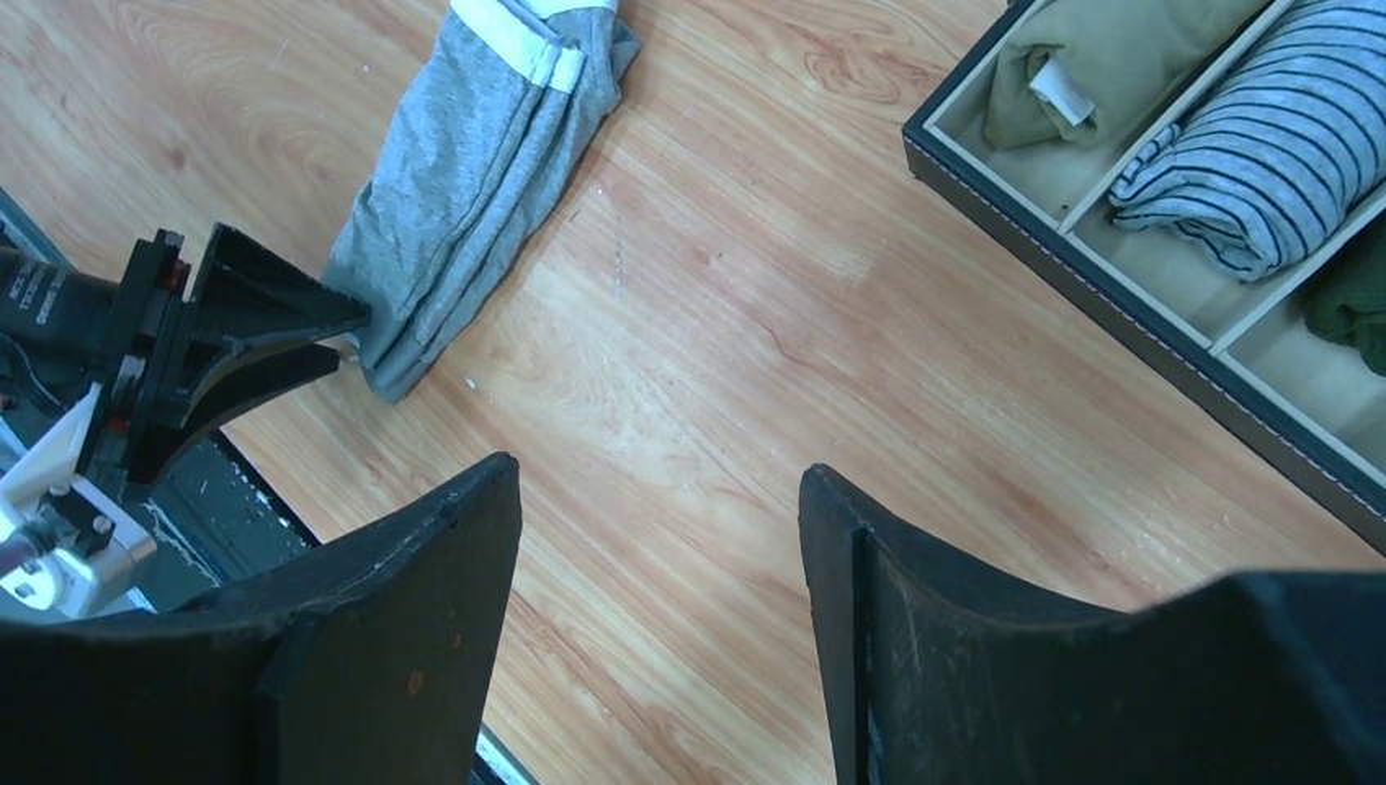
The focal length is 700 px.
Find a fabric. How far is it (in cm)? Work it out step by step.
Pixel: (1254, 175)
Edges: (1221, 83), (1346, 215)
Span in pixels = sqrt((1346 - 1221)**2 + (215 - 83)**2) = 182 px
Real span ~ 5.4 cm
Distance = focal length * real span / span in pixels = 700 * 5.4 / 182 = 20.8 cm
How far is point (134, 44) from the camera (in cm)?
46.8
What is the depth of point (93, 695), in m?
0.046
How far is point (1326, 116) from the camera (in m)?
0.195
